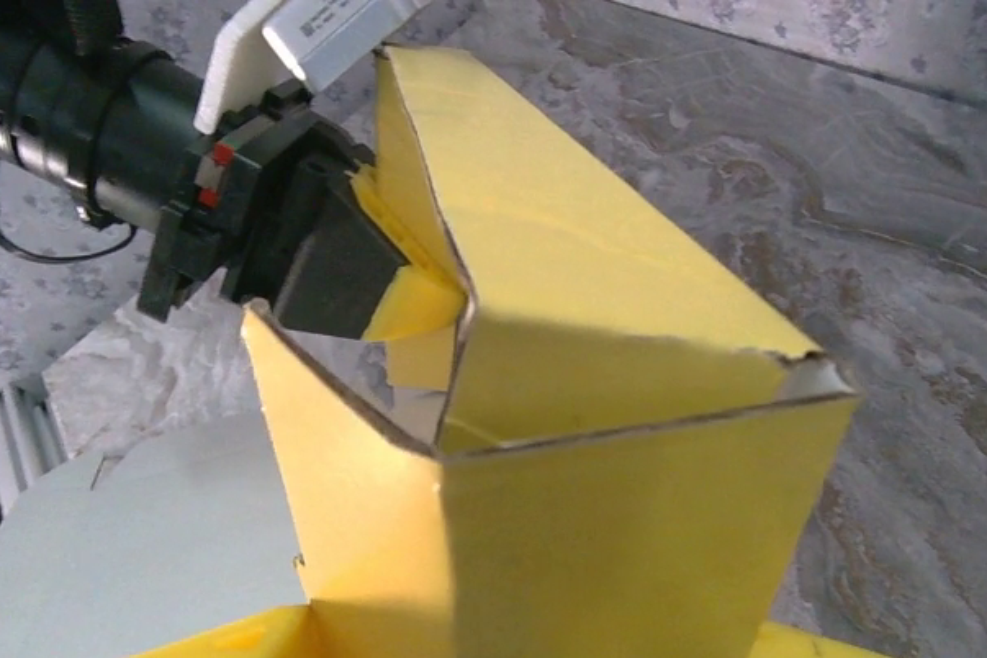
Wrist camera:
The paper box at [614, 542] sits 48 millimeters from the gripper's fingertips.
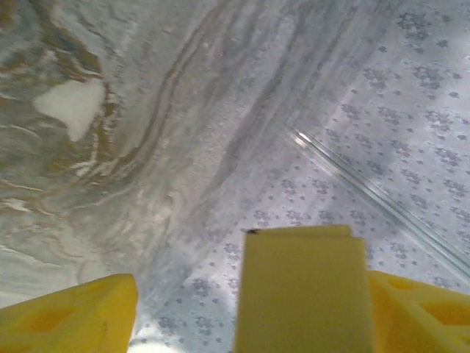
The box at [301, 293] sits 32 millimeters from the gripper's fingertips.
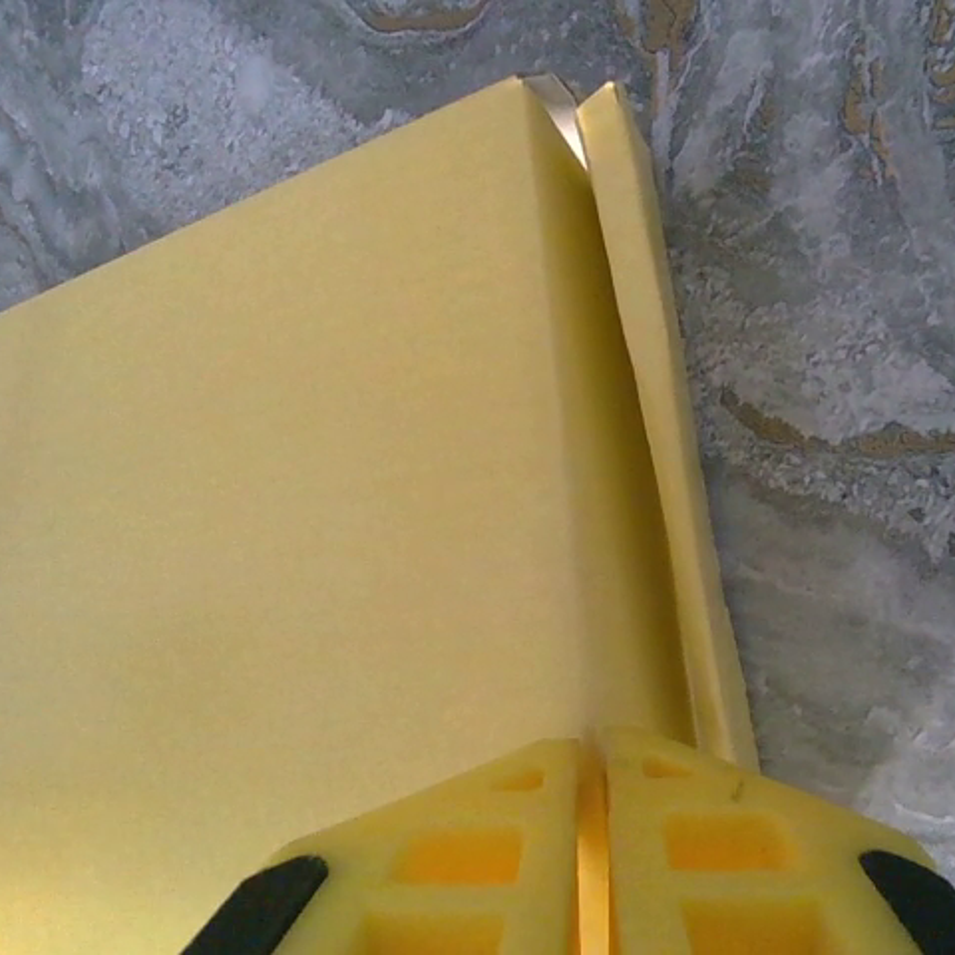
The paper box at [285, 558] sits 61 millimeters from the gripper's fingertips.
